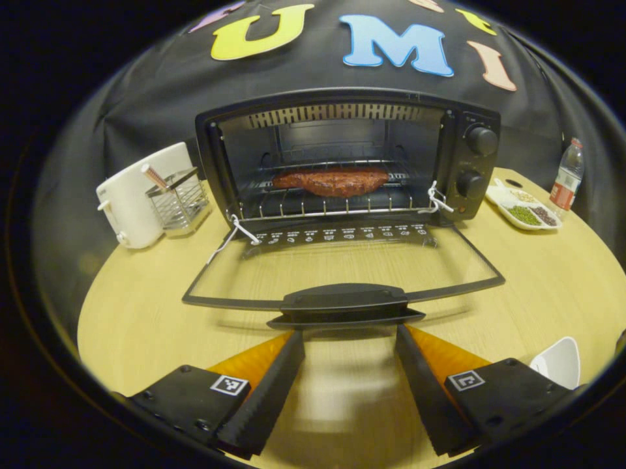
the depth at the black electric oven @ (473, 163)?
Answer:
Approximately 17.9 centimeters.
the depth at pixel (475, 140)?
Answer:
Approximately 15.2 centimeters.
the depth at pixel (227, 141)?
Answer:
Approximately 21.6 centimeters.
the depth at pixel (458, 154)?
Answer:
Approximately 17.8 centimeters.
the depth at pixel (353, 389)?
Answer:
Approximately 11.4 centimeters.
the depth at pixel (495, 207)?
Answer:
Approximately 27.7 centimeters.
